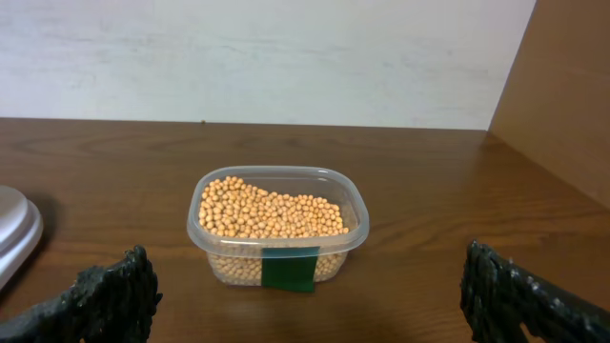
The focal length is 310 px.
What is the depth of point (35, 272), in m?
0.28
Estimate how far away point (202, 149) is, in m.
0.50
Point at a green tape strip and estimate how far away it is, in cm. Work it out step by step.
Location: (287, 272)
Edges: (262, 265), (314, 269)
Apparent span = √((314 − 262)² + (269 − 265)²) = 52 px
Actual span ≈ 4.6 cm
Depth = focal length × actual span / apparent span = 310 × 4.6 / 52 = 27.4 cm
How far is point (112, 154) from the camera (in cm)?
46.2
